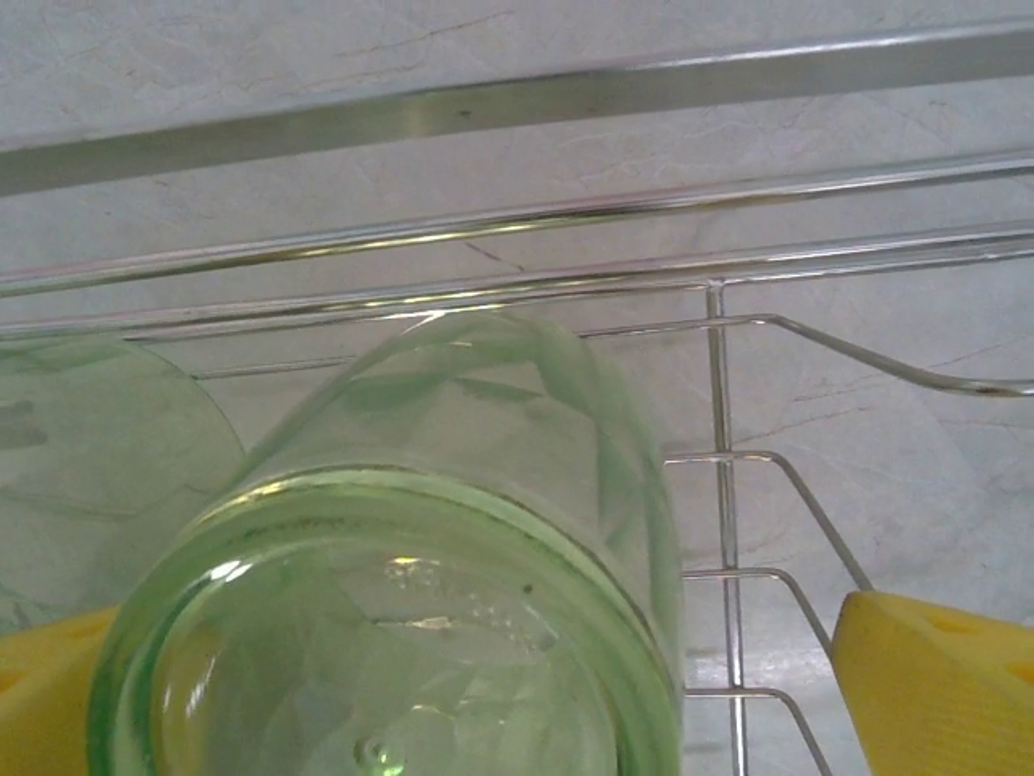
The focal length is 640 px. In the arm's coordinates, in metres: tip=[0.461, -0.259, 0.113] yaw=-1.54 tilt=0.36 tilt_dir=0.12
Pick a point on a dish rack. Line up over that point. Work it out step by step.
Dish rack: pixel (913, 57)
Where the gripper would land: (520, 486)
Offset right in the picture ~ 0.098 m
Offset up in the picture ~ 0.111 m
Picture right, in the arm's axes = (cos(yaw), sin(yaw)) = (cos(-1.54), sin(-1.54)) = (0.031, -1.000)
Picture up, in the arm's axes = (-sin(yaw), cos(yaw)) = (1.000, 0.031)
Move = offset right * picture right + offset up * picture up = 0.098 * (0.031, -1.000) + 0.111 * (1.000, 0.031) = (0.114, -0.095) m
Goal = tip + move = (0.461, -0.259) + (0.114, -0.095) = (0.575, -0.354) m
Distance to move = sqrt(0.114**2 + (-0.095)**2) = 0.148 m
Lined up before moving (within 0.02 m)? 0.148 >= 0.02, so no
